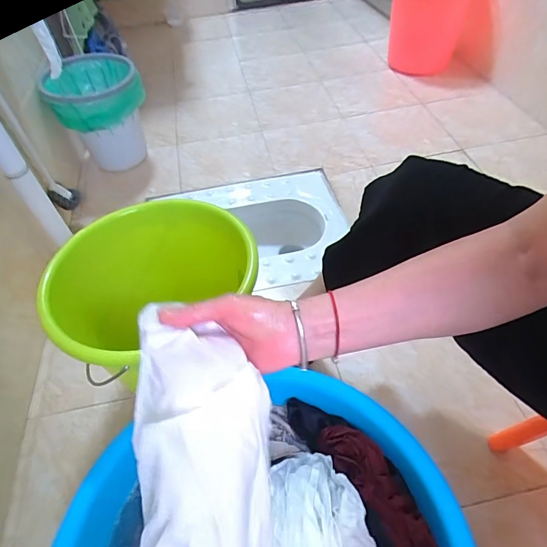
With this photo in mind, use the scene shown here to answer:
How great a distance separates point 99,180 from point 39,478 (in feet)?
2.711

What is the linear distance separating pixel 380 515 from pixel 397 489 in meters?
0.045

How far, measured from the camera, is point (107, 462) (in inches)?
21.83

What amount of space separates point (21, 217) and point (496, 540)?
104.0cm

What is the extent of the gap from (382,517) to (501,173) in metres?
1.112

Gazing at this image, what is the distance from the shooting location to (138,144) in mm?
1199

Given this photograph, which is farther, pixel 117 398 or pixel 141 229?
pixel 117 398

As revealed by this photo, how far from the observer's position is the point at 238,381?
1.020 feet

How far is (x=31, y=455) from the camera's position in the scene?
0.698 meters

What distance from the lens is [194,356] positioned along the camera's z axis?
31.0 cm

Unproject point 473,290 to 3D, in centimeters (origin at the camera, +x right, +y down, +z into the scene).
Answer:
(16.7, 1.4, 31.7)

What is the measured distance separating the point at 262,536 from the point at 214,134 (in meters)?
1.265

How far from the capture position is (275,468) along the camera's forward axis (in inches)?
20.48

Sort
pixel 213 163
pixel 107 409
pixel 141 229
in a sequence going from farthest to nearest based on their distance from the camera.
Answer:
pixel 213 163
pixel 107 409
pixel 141 229

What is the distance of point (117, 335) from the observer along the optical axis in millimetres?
773

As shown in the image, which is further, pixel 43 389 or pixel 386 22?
pixel 386 22

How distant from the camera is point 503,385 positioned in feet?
1.705

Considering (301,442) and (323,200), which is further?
(323,200)

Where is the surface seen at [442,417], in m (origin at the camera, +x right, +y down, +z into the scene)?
(0.315, 0.269, 0.710)

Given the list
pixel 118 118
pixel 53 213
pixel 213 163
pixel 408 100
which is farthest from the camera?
pixel 408 100

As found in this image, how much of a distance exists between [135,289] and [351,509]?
53.4 cm

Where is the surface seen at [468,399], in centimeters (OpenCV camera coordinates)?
(36.8, 23.7, 71.7)

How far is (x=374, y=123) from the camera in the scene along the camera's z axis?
1361mm
